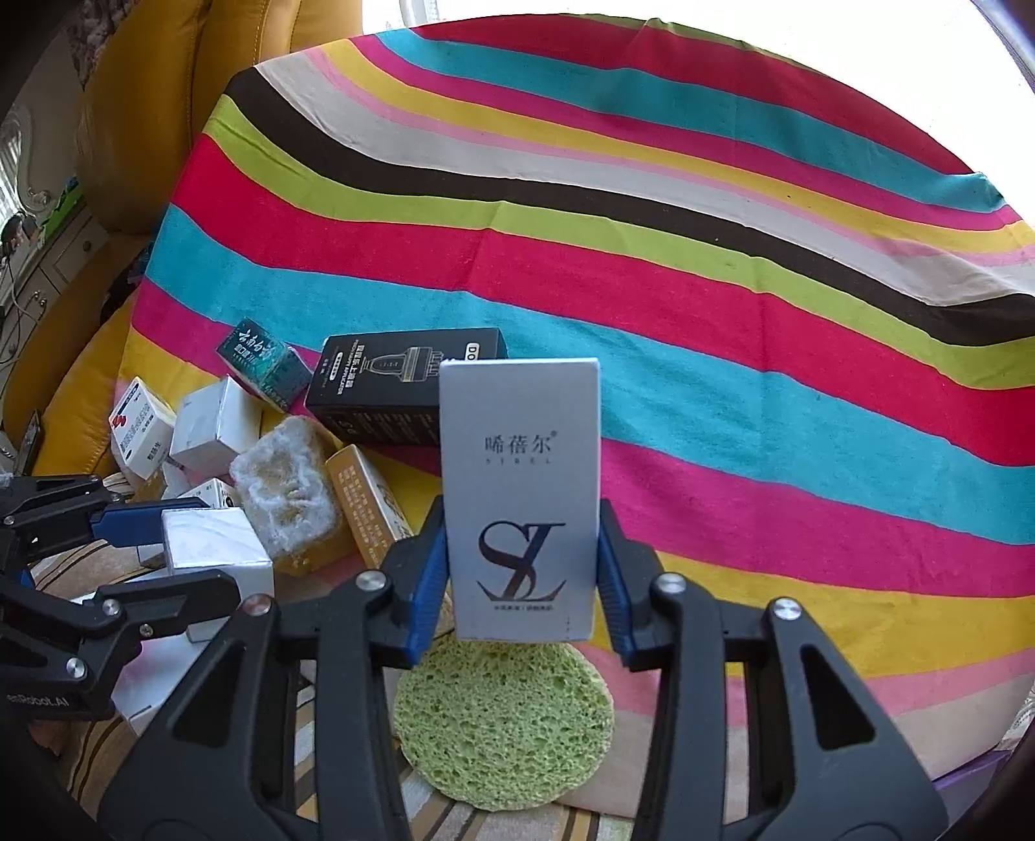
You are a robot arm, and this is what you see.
[request] If the rainbow-striped cloth near (799,293) stays put, which way does the green round sponge go to reach it, right or left?
(A) left
(B) right
[reply] (B) right
[request] does moving the green round sponge to the rainbow-striped cloth near (799,293) mean bringing it closer to the camera or farther from the camera?
(A) farther
(B) closer
[reply] (A) farther
[request] Could you check if the small white box near (519,424) is to the left or right of the rainbow-striped cloth near (799,293) in this image?
(A) right
(B) left
[reply] (B) left
[request] The green round sponge won't move. To reach it, does the small white box near (519,424) go up or down in the image?
(A) down
(B) up
[reply] (A) down
[request] How does the small white box near (519,424) compare with the rainbow-striped cloth near (799,293) in distance from the camera? Choose closer or farther.
(A) closer
(B) farther
[reply] (A) closer
[request] The small white box near (519,424) wider than 17 mm?
(A) Yes
(B) No
[reply] (A) Yes
